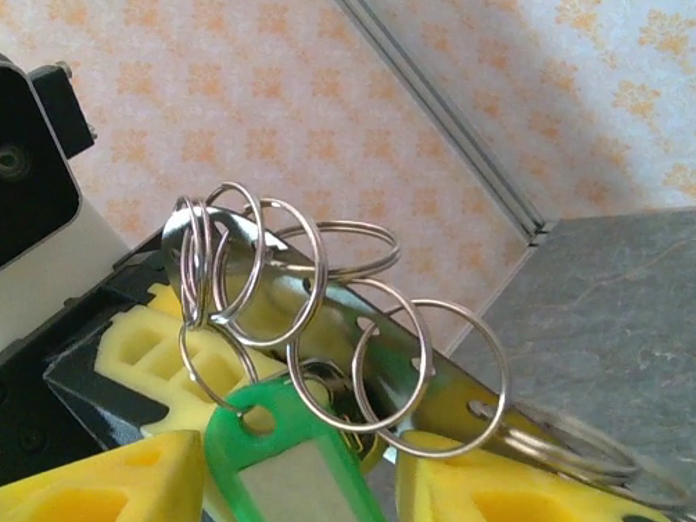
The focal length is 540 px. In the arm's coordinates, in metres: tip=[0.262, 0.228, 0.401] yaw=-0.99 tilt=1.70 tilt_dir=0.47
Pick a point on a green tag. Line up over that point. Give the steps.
Green tag: pixel (308, 512)
Spot straight below the gripper: (301, 455)
Error right in the image ≈ -0.002 m
Error up in the image ≈ -0.010 m
Image right, in the arm's axes = (cos(yaw), sin(yaw)) = (cos(-0.99), sin(-0.99)) = (0.549, -0.836)
Image up, in the arm's axes = (-sin(yaw), cos(yaw)) = (0.836, 0.549)
Move = error right * image right + error up * image up = -0.002 * (0.549, -0.836) + (-0.010) * (0.836, 0.549) = (-0.009, -0.004) m
Goal = tip + move = (0.262, 0.228) + (-0.009, -0.004) = (0.253, 0.224) m
Length of the move = sqrt((-0.009)^2 + (-0.004)^2) = 0.010 m
Lined up before moving (within 0.02 m)? 0.010 < 0.02, so yes
